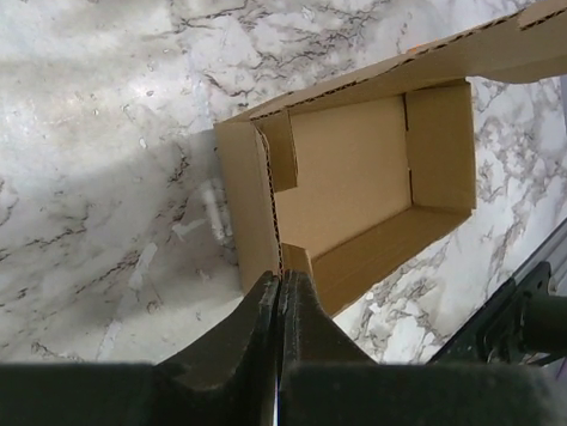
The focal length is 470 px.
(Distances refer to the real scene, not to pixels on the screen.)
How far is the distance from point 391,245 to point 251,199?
124mm

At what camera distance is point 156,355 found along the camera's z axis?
21.8 cm

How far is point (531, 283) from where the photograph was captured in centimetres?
52.1

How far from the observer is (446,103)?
1.044ft

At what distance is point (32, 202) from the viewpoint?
0.611 ft

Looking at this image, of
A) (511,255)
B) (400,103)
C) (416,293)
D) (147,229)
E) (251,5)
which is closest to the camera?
(147,229)

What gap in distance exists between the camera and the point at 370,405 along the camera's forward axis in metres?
0.031

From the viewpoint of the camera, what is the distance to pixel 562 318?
45.2 centimetres

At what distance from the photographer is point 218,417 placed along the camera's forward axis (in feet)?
0.151

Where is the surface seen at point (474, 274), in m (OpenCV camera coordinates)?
(0.183, 0.059, 0.438)

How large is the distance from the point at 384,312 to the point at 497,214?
0.215 metres

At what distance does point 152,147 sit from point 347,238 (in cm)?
14.0

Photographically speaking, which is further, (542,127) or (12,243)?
(542,127)

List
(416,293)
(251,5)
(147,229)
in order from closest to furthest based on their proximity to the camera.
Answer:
1. (147,229)
2. (251,5)
3. (416,293)

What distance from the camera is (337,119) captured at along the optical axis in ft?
0.966

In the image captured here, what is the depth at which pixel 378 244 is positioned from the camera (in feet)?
0.976

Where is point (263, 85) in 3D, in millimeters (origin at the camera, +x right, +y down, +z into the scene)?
(-11, -72, 267)

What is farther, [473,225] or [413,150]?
[473,225]

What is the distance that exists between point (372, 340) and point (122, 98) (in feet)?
0.746

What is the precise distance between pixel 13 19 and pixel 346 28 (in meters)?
0.205

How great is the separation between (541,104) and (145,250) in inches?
21.75

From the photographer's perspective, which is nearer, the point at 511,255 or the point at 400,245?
the point at 400,245

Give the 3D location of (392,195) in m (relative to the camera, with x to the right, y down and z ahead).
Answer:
(0.079, -0.012, 0.336)
